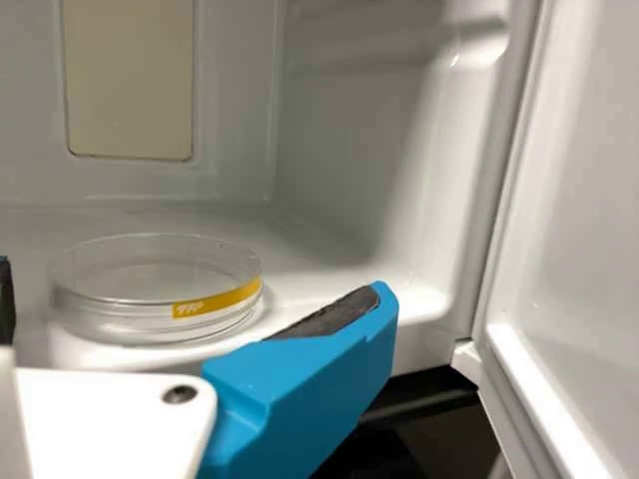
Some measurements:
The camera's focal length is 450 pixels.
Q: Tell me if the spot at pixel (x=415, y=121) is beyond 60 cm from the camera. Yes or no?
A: No
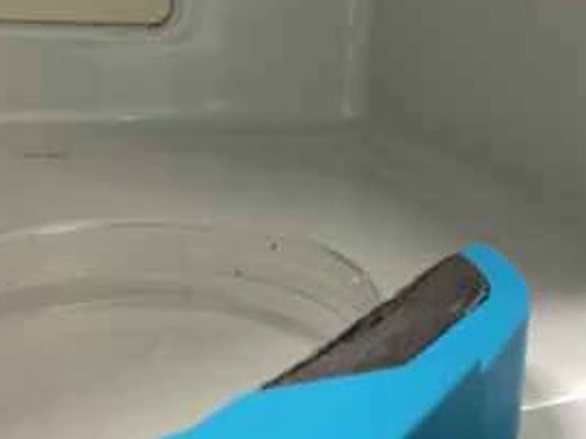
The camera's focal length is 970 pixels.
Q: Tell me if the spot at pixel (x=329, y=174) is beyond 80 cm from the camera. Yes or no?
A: No
